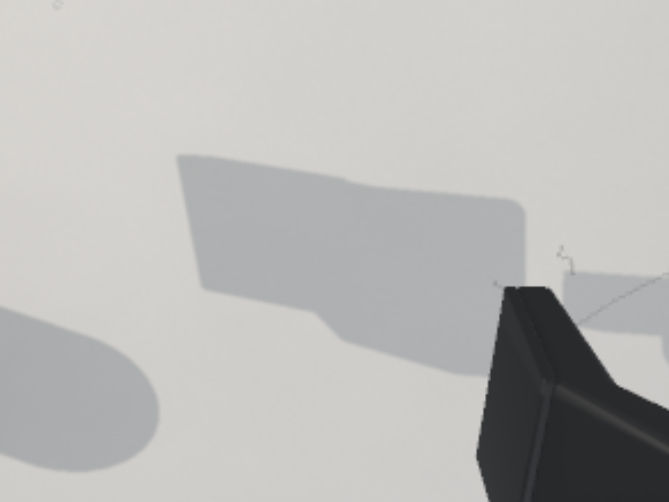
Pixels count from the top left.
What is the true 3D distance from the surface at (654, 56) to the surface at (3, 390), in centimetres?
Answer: 12.0
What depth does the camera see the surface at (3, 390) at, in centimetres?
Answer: 18.0
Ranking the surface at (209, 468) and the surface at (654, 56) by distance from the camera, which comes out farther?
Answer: surface at (209, 468)
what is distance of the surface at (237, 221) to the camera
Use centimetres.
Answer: 15.6
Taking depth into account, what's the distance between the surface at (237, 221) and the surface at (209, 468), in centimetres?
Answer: 5.7
